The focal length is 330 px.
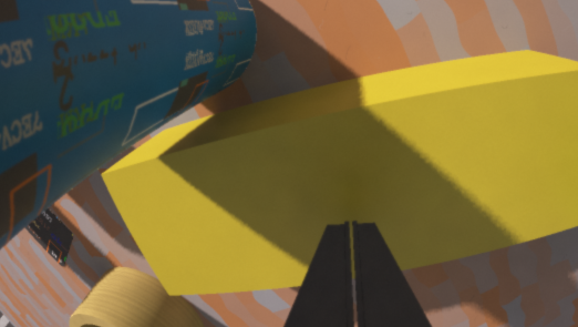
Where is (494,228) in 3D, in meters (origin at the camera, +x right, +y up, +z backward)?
(0.068, -0.022, -0.093)

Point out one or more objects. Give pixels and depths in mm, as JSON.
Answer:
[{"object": "block", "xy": [367, 161], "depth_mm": 92}, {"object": "card", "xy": [51, 235], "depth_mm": 215}, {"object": "can", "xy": [44, 83], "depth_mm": 35}]

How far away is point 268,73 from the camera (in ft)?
0.453

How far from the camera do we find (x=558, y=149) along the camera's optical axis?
78 mm

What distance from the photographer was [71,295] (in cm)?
24.8

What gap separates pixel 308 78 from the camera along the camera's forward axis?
5.35 inches

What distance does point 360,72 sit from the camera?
0.429 feet

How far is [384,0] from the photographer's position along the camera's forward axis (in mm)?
117

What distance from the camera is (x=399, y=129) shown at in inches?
3.41

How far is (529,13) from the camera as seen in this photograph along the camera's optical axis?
10.4 centimetres

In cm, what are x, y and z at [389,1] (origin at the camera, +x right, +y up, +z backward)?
(3.8, 6.5, -11.7)

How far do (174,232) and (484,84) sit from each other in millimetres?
113

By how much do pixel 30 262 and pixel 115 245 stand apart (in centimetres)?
14.7
